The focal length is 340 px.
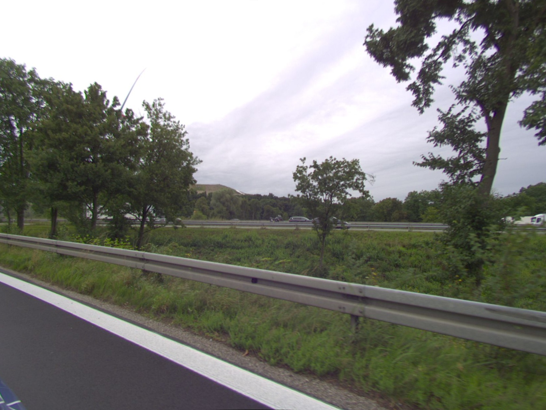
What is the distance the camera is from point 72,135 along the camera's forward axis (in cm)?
1535

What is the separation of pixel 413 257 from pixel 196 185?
2029cm

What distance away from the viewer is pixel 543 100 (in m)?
6.94

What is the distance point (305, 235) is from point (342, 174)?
8.96 meters

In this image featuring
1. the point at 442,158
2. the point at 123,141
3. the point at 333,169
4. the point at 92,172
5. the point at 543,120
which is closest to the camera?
the point at 543,120

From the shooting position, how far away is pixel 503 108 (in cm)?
869

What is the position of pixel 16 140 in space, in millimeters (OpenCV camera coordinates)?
(-17905, -4367, 22850)

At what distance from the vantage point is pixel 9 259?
9005 millimetres

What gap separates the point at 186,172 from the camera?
78.6 feet

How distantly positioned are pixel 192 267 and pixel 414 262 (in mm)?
20232

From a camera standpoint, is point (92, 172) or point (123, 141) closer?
point (92, 172)

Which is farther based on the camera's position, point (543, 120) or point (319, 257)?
point (319, 257)

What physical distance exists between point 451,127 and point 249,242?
29006mm

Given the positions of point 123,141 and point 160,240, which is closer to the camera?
point 123,141

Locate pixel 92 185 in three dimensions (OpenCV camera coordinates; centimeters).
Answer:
(-847, -89, 1561)

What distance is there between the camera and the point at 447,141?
913 centimetres

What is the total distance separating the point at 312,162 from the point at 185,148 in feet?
38.0

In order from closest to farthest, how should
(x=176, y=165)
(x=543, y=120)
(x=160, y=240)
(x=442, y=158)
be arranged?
(x=543, y=120) → (x=442, y=158) → (x=176, y=165) → (x=160, y=240)

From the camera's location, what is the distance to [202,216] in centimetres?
7405

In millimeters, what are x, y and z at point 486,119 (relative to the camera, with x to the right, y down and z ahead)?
(5501, -2141, 9076)

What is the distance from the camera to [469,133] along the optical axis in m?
9.18

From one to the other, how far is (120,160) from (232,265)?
18.7 m

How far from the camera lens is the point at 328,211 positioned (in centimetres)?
2952
